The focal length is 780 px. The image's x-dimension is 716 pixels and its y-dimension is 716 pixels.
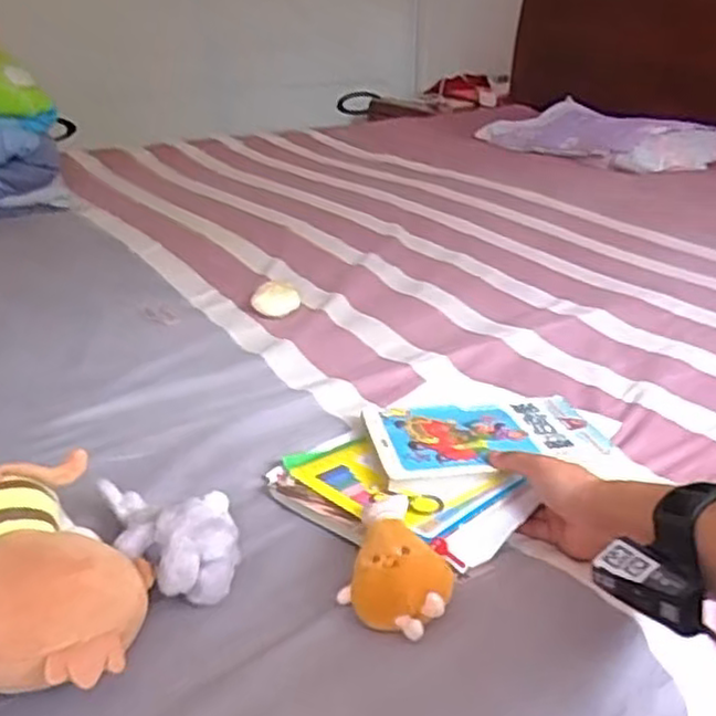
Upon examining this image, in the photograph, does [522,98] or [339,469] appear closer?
[339,469]

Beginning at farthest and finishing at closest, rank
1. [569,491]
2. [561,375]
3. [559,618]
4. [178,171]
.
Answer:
[178,171] > [561,375] > [569,491] > [559,618]

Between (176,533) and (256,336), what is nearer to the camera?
(176,533)

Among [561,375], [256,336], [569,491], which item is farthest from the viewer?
[256,336]

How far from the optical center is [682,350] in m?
0.977

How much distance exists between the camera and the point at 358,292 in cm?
114.1

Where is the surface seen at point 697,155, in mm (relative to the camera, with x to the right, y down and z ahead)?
(848, -506, 1929)

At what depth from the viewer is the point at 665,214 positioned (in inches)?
62.61

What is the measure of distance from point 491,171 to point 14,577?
1713 mm

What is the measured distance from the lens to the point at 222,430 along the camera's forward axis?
0.789m

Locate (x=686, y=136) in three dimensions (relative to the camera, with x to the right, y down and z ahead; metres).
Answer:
(0.840, -0.566, 1.978)

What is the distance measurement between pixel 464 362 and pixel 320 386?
0.182m

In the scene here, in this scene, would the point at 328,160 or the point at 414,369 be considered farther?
the point at 328,160

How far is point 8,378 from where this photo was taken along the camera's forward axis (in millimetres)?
904

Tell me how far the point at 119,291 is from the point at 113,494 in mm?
556

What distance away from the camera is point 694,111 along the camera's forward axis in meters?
1.971

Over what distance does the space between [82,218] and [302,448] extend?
0.932 meters

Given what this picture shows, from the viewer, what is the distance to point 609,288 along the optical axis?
3.929 ft

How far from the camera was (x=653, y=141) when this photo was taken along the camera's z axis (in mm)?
1919

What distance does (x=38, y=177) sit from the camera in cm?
148.6

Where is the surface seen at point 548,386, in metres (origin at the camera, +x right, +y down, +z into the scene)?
(0.217, 0.032, 0.881)

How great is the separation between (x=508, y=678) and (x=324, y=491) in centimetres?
23.7

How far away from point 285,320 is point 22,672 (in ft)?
2.132
